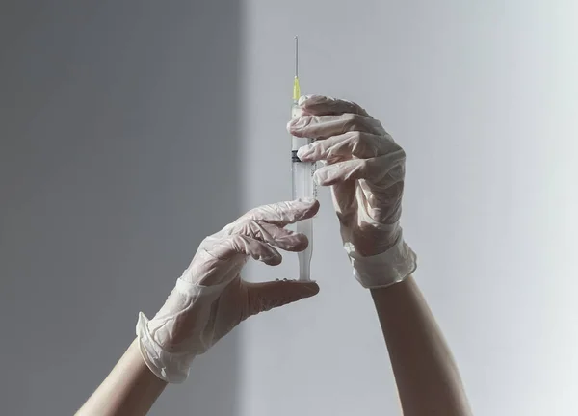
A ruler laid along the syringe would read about 221 mm.
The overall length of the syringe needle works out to 47 mm.
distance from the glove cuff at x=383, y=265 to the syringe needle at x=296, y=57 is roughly 305 mm
